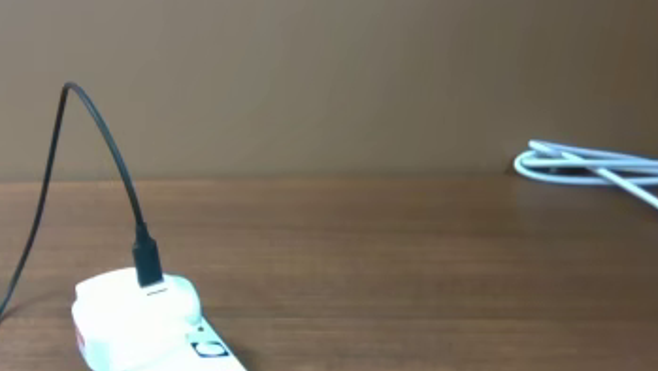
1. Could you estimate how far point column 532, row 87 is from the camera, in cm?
65.0 centimetres
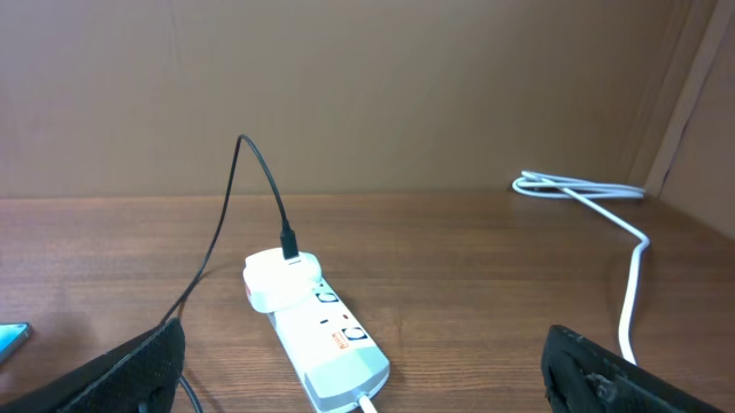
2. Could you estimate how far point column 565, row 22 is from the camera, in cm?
54.7 centimetres
